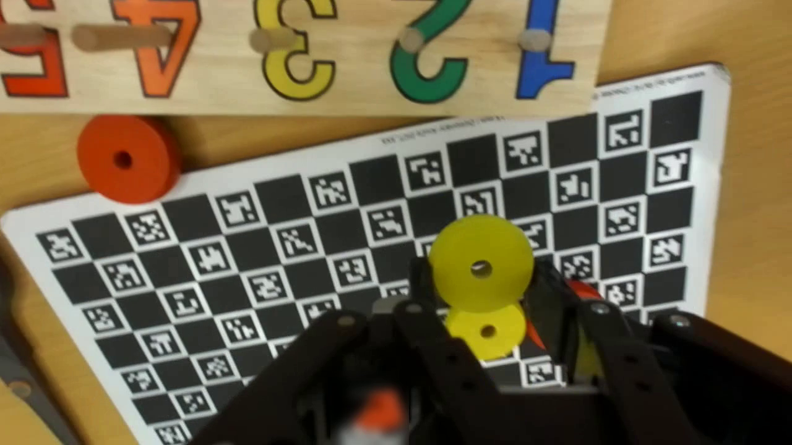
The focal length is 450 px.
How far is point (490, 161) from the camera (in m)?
0.184
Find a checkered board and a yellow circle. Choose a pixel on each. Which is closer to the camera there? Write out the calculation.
Checkered board: pixel (321, 222), depth ≈ 19.3 cm
Yellow circle: pixel (479, 246), depth ≈ 15.4 cm
Comparison: 15.4 < 19.3
Closer: yellow circle
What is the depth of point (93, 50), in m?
0.114
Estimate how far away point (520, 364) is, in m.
0.231
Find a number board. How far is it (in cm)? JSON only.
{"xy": [365, 74], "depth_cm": 15.7}
